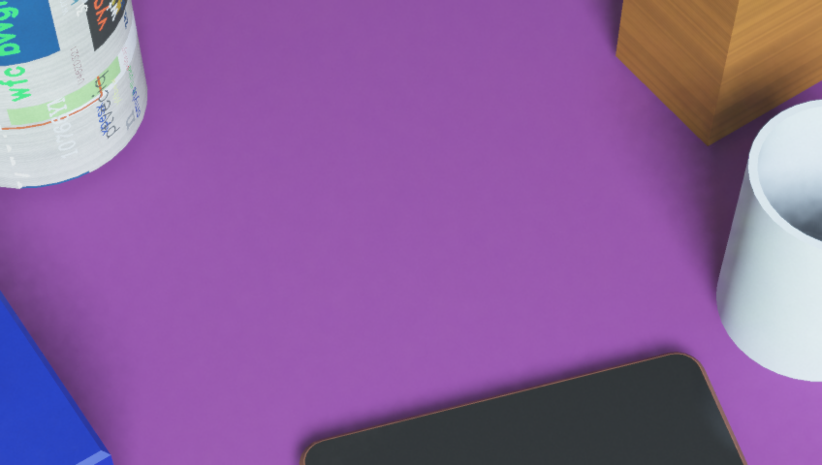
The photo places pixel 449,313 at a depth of 644 millimeters.
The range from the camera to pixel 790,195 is 641 millimeters.
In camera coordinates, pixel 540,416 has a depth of 609 millimeters.
